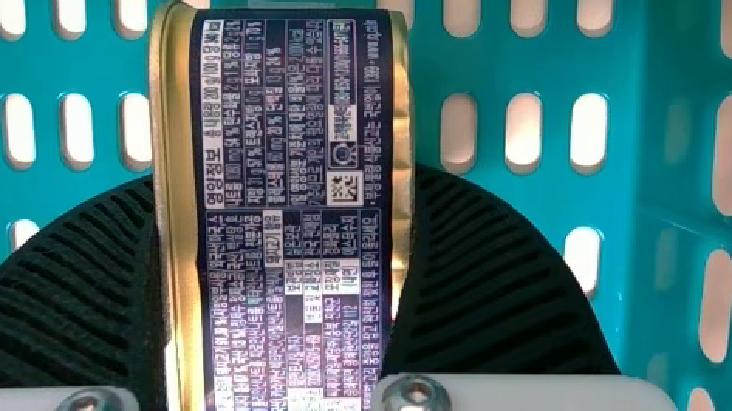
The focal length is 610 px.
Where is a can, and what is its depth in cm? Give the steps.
Pixel: (282, 105)
Opposite edges: (158, 226), (410, 211)
Apparent size = √((410 − 158)² + (226 − 211)²) = 252 px
Real size ≈ 4.9 cm
Depth = focal length × real size / apparent size = 610 × 4.9 / 252 = 11.9 cm
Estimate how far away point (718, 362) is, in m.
0.140
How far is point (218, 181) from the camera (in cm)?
11.7
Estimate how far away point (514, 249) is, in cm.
10.4
